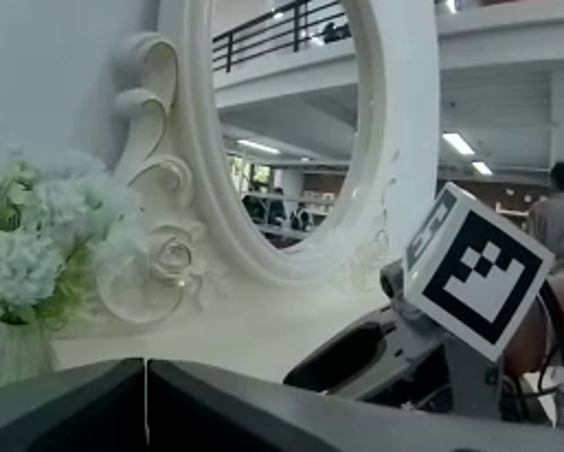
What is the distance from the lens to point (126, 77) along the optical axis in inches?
12.14

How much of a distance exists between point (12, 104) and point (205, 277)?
29.7 centimetres

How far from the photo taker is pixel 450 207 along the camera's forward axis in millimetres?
201

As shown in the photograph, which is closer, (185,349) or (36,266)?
(36,266)

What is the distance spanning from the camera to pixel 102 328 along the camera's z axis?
0.300 metres

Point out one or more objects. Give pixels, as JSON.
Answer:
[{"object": "carved oval mirror", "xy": [290, 113]}]

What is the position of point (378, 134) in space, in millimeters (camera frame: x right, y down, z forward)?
(205, -182, 710)

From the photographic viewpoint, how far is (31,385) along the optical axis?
71mm

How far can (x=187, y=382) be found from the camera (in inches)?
3.58

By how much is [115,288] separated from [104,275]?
0.440ft

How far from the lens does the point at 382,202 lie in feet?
2.459

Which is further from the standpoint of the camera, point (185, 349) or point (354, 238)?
point (354, 238)

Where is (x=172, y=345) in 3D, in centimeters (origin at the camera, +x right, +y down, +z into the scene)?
(-11.3, 13.4, 34.4)

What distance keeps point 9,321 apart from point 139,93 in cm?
24.8

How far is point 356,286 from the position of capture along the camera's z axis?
2.380 ft

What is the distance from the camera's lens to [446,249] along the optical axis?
0.617ft

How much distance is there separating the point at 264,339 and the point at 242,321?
0.052 metres
